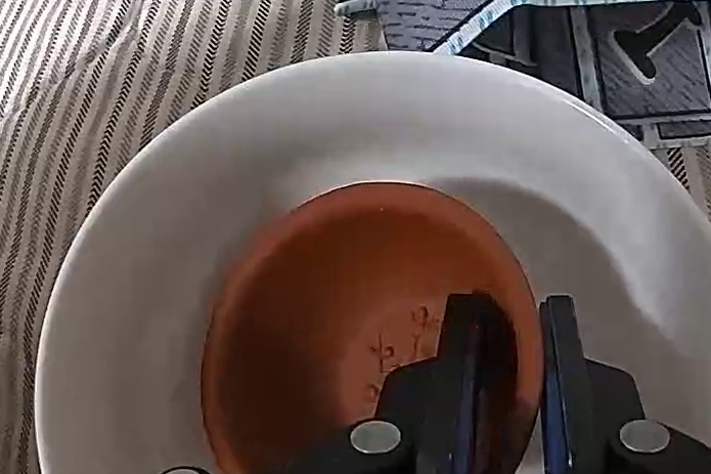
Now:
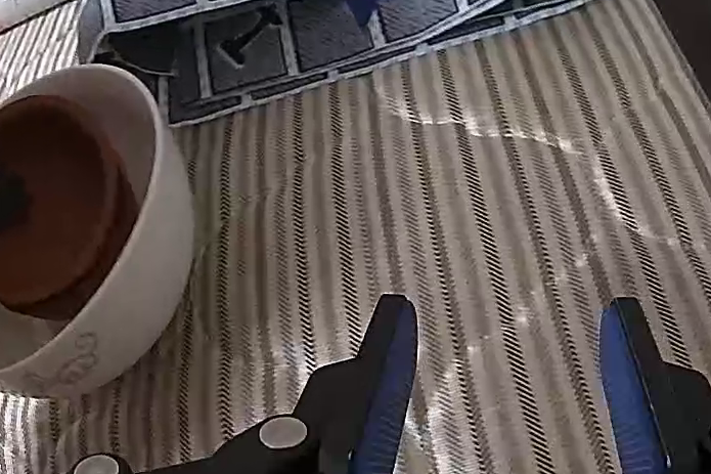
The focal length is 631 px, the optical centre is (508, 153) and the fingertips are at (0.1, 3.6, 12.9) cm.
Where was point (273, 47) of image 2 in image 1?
[693, 61]
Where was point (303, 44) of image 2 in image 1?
out of view
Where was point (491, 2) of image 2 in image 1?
out of view
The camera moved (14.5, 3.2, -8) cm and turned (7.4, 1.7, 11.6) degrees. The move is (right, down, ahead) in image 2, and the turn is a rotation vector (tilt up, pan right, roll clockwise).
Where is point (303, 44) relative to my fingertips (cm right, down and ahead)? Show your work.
In image 1: out of view, so can't triangulate
Estimated depth: about 26.0 cm
Right of the camera: about -8.9 cm
Down from the camera: about -4.7 cm
From the fingertips = (right, down, depth) - fingertips = (-8.9, -4.7, 26.0) - (0.1, 3.6, 12.9) = (-9.0, -8.3, 13.1) cm
Between the fingers? no
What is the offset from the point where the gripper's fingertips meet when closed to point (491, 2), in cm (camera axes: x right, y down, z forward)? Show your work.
In image 1: out of view, so can't triangulate
Estimated depth: about 24.9 cm
Right of the camera = (x - centre x) * depth / focal length = (491 - 508) * 24.9 / 631 = -0.7 cm
Down from the camera = (y - centre y) * depth / focal length = (2 - 153) * 24.9 / 631 = -6.0 cm
From the fingertips = (right, down, depth) - fingertips = (-0.7, -6.0, 24.9) - (0.1, 3.6, 12.9) = (-0.8, -9.6, 12.0) cm
Between the fingers? no
